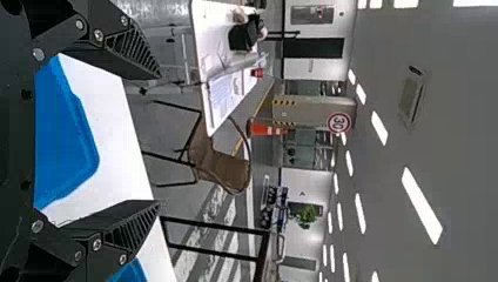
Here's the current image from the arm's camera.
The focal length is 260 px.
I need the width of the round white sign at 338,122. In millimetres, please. I'd estimate 438 millimetres.
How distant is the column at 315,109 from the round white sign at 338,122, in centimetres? About 334.1 centimetres, straight-line.
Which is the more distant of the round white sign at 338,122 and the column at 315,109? The column is deeper.
